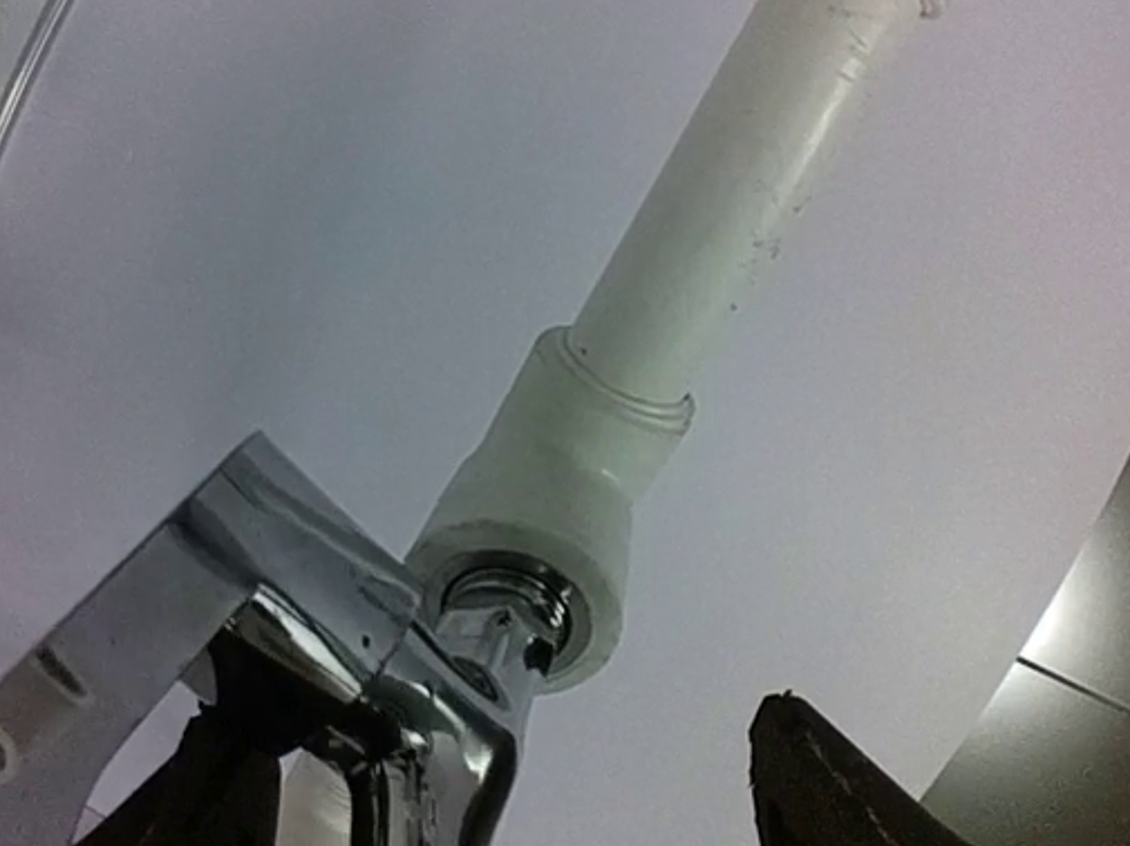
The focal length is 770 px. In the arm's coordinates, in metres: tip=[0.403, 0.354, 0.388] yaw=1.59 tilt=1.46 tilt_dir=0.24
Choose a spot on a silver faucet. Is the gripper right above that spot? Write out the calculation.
Silver faucet: at (236, 638)
Where the gripper would land: (466, 722)
Error right in the picture ≈ 0.004 m
Error up in the picture ≈ 0.010 m
Picture right, in the arm's axes = (cos(yaw), sin(yaw)) = (cos(1.59), sin(1.59)) = (-0.019, 1.000)
Picture up, in the arm's axes = (-sin(yaw), cos(yaw)) = (-1.000, -0.019)
Move = error right × picture right + error up × picture up = 0.004 × (-0.019, 1.000) + 0.010 × (-1.000, -0.019) = (-0.010, 0.004) m
Goal = tip + move = (0.403, 0.354) + (-0.010, 0.004) = (0.393, 0.358) m
Distance to move = √((-0.010)² + 0.004²) = 0.011 m
Lined up (within 0.02 m)? 0.011 < 0.02, so yes
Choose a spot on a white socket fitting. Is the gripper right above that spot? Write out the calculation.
White socket fitting: at (558, 493)
Where the gripper would land: (466, 722)
Error right in the picture ≈ 0.019 m
Error up in the picture ≈ -0.043 m (as if seen from straight overhead; perspective puts the point's pixel above the landing spot)
Picture right, in the arm's axes = (cos(yaw), sin(yaw)) = (cos(1.59), sin(1.59)) = (-0.019, 1.000)
Picture up, in the arm's axes = (-sin(yaw), cos(yaw)) = (-1.000, -0.019)
Move = error right × picture right + error up × picture up = 0.019 × (-0.019, 1.000) + (-0.043) × (-1.000, -0.019) = (0.043, 0.020) m
Goal = tip + move = (0.403, 0.354) + (0.043, 0.020) = (0.446, 0.374) m
Distance to move = √(0.043² + 0.020²) = 0.047 m
Lined up (within 0.02 m)? 0.047 ≥ 0.02, so no
